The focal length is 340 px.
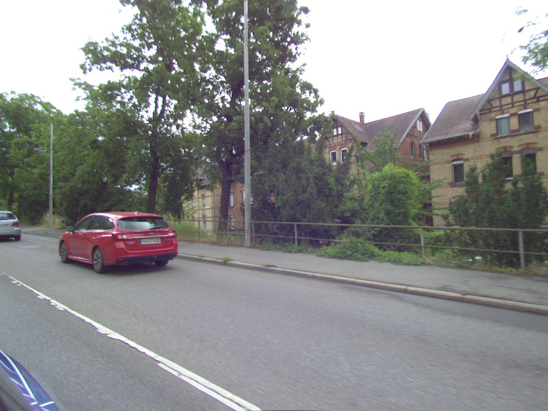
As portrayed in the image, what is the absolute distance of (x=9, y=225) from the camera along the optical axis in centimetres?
1782

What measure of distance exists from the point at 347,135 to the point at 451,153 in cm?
1049

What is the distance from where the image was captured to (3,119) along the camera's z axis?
4112 centimetres

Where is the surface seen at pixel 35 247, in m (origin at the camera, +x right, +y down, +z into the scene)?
(-10.70, 1.85, 15.86)

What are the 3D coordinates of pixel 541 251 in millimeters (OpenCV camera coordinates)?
(6201, 1040, 7645)

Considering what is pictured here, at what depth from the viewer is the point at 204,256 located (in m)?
10.6

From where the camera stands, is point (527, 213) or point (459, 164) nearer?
point (527, 213)

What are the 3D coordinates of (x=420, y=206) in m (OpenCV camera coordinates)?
(5.32, 0.05, 12.20)

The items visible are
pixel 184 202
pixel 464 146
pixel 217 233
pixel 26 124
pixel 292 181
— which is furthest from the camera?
pixel 26 124

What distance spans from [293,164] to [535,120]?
20312 millimetres

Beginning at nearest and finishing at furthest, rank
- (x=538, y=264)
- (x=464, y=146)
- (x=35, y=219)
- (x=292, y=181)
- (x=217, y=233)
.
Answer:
1. (x=538, y=264)
2. (x=292, y=181)
3. (x=217, y=233)
4. (x=464, y=146)
5. (x=35, y=219)

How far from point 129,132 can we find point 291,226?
45.1ft

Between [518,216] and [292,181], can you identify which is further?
[292,181]

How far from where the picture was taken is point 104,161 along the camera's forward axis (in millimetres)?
22109

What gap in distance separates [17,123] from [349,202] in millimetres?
43646

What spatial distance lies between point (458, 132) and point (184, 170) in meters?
21.2

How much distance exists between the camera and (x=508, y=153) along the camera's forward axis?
24.0 metres

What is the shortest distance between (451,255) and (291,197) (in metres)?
5.21

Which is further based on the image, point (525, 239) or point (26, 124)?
point (26, 124)

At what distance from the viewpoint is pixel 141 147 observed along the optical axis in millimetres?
18525

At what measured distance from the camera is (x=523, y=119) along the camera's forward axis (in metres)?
26.9

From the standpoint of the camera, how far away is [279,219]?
41.9ft

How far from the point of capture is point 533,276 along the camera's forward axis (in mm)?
6411
